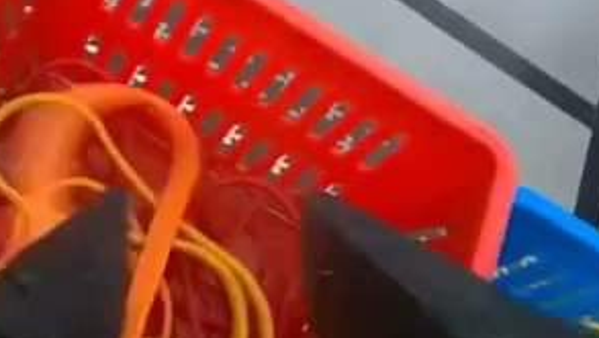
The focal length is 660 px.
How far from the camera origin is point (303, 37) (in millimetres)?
137

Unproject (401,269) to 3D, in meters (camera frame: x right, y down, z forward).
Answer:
(0.011, 0.011, 0.082)

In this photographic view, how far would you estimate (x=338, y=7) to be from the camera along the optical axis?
4.791ft

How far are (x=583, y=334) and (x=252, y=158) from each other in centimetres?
10.6

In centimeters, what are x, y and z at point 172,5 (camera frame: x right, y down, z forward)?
(-2.7, -3.5, 13.8)

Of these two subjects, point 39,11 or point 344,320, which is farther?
point 39,11

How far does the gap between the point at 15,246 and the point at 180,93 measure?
0.171 feet

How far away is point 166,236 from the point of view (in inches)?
5.82

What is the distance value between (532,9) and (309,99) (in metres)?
1.712

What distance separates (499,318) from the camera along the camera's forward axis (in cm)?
7.2

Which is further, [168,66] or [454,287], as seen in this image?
[168,66]

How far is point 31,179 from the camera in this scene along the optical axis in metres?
0.145

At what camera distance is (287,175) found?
16.9 cm

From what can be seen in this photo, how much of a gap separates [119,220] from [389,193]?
0.279 ft

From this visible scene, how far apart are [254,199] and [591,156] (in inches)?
63.25

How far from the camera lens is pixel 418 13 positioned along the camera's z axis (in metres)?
1.555

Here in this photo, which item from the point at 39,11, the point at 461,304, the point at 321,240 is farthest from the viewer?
the point at 39,11

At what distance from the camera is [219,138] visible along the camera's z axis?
16.6 cm

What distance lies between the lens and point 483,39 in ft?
5.311

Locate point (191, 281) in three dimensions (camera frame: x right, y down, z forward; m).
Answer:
(-0.026, 0.026, 0.158)

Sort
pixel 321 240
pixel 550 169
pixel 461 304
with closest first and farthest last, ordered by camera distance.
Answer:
1. pixel 461 304
2. pixel 321 240
3. pixel 550 169

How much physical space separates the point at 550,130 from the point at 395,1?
1.470 ft

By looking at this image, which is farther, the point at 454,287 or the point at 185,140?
the point at 185,140
